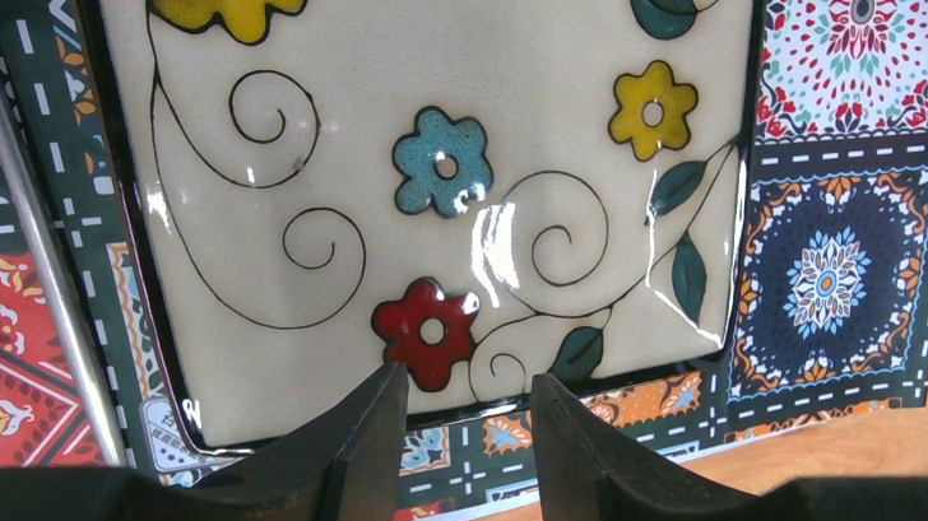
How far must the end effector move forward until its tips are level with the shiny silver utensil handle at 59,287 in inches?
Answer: 1.1 inches
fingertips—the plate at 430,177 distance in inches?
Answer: 2.9 inches
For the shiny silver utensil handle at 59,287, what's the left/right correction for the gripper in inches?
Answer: 4.9 inches left
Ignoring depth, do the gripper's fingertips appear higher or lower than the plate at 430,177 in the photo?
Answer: lower
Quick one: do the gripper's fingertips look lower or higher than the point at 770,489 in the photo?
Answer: higher
